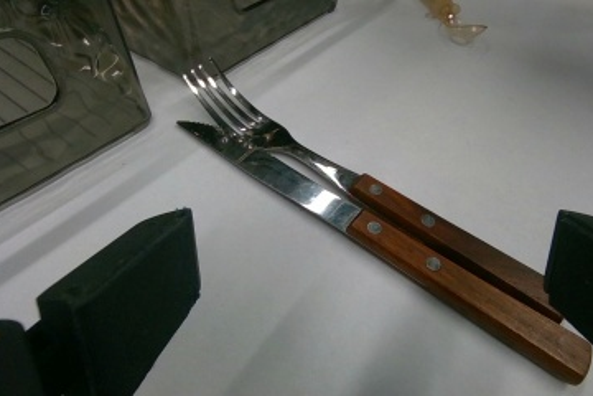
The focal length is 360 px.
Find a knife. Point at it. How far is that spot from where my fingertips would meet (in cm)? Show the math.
Where the fingertips would meet: at (369, 221), depth ≈ 11.4 cm
Knife: at (534, 335), depth ≈ 12.7 cm
Forward = object depth − fingertip depth = 12.7 − 11.4 = 1.3 cm
Right of the fingertips ≈ 6.0 cm
Down from the fingertips ≈ 4.2 cm
Straight-line distance = √(forward² + right² + down²) = √(1.3² + 6.0² + 4.2²) = 7.4 cm
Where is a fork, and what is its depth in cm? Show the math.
Position in the image: (238, 117)
Edges: (184, 73), (561, 319)
Span in pixels = √((561 − 184)² + (319 − 73)²) = 450 px
Physical span ≈ 21.9 cm
Distance = focal length × physical span ÷ span in pixels = 360 × 21.9 ÷ 450 = 17.5 cm
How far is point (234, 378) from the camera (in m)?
0.12
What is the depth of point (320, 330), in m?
0.13
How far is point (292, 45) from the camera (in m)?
0.25
